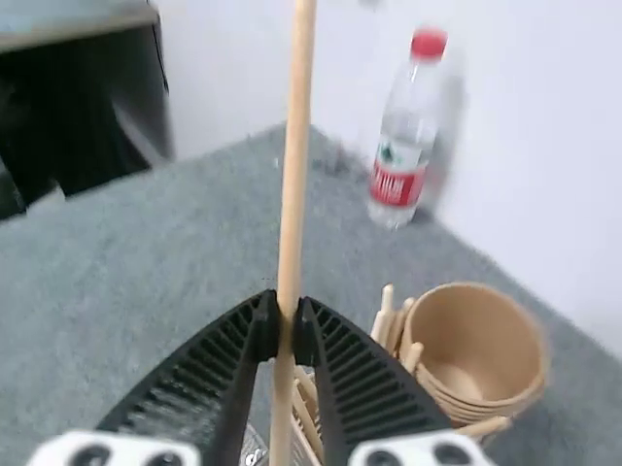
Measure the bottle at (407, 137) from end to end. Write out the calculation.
Real size: about 23.4 cm
Endpoints: (389, 227), (430, 29)
Size in the image = sqrt((430 - 389)^2 + (227 - 29)^2) = 202 px
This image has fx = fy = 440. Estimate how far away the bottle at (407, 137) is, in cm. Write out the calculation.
Distance = focal length * real size / size in the image = 440 * 23.4 / 202 = 51.0 cm
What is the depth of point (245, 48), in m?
0.771
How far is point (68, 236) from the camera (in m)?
0.559
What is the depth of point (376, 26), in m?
0.529
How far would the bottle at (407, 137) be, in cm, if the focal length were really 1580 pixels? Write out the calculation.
Distance = focal length * real size / size in the image = 1580 * 23.4 / 202 = 183.0 cm
